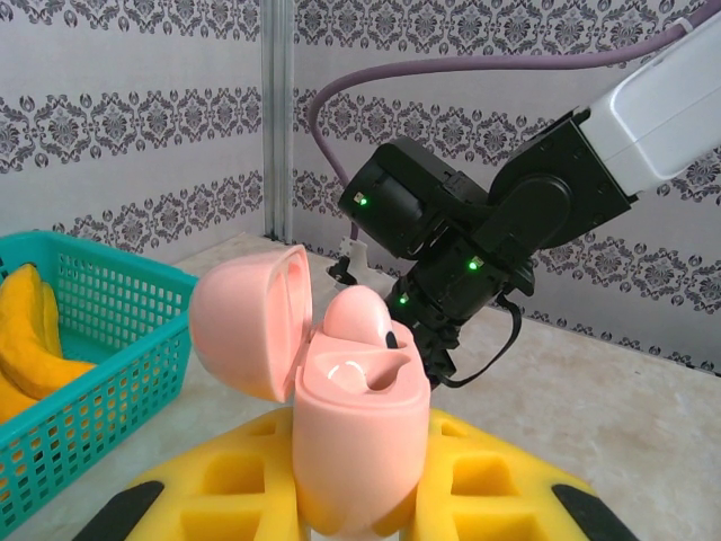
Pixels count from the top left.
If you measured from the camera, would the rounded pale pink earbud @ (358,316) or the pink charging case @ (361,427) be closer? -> The nearer to the camera, of the rounded pale pink earbud @ (358,316) and the pink charging case @ (361,427), is the pink charging case.
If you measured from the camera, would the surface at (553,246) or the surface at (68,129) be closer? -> The nearer to the camera, of the surface at (553,246) and the surface at (68,129), is the surface at (553,246).
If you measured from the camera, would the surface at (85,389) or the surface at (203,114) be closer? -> The nearer to the camera, of the surface at (85,389) and the surface at (203,114), is the surface at (85,389).
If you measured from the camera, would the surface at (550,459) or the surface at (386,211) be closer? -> The nearer to the camera, of the surface at (550,459) and the surface at (386,211), is the surface at (386,211).
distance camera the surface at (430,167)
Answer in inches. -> The camera sees the surface at (430,167) at a depth of 11.4 in.
